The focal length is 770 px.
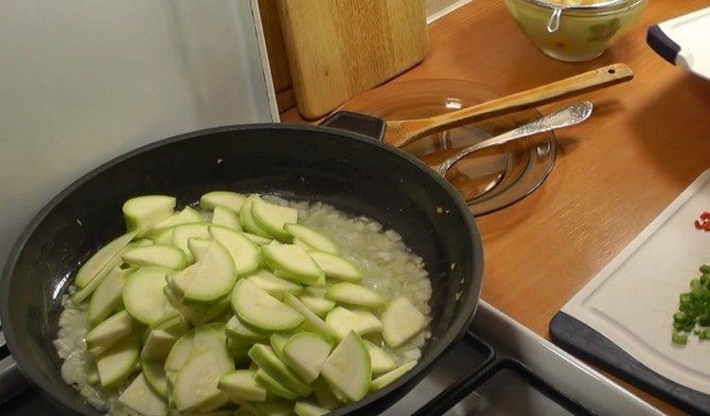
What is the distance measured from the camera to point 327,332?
0.61m

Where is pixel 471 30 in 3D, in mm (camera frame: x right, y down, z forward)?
(180, -273, 1186)

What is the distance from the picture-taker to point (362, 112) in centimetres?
101

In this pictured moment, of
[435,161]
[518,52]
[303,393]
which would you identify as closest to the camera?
[303,393]

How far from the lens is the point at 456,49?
1.14 metres

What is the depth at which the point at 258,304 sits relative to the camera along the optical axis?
61 centimetres

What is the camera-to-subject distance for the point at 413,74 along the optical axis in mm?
1101

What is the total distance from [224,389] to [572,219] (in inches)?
17.7

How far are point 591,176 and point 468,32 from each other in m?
0.38

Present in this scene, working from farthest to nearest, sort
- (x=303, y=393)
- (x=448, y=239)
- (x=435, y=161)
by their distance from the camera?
1. (x=435, y=161)
2. (x=448, y=239)
3. (x=303, y=393)

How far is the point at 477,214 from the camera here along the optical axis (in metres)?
0.85

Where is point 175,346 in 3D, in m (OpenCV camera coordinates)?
(-0.14, 0.11, 0.61)

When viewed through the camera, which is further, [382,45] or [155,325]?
[382,45]

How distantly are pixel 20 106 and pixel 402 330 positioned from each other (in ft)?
1.25

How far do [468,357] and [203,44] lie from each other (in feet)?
1.30

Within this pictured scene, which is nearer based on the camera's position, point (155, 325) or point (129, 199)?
point (155, 325)

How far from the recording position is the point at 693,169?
0.90m

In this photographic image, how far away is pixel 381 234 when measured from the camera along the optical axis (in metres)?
0.77

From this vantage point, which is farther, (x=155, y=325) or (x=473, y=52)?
(x=473, y=52)

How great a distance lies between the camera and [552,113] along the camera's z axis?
0.96m

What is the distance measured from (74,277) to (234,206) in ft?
0.54

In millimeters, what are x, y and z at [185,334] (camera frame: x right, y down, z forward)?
(-137, 101, 620)

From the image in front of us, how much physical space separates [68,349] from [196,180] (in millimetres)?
215
